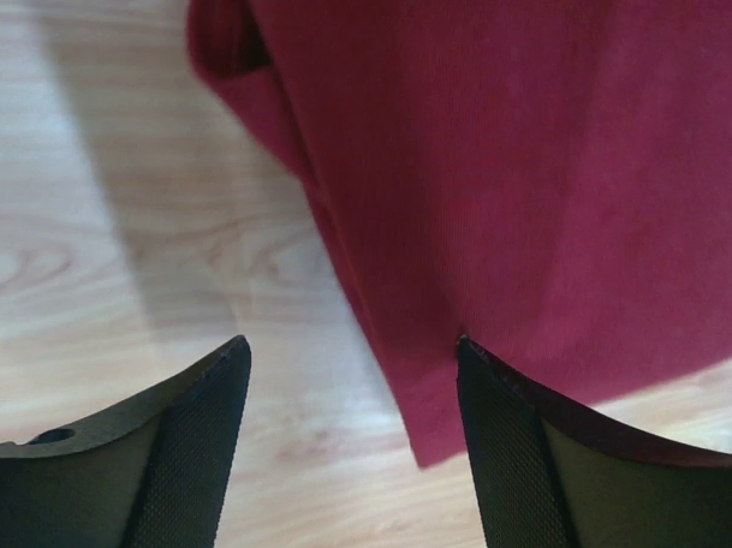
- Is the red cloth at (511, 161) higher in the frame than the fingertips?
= yes
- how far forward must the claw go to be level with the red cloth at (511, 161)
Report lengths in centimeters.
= 2.7
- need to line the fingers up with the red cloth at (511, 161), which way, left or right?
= right
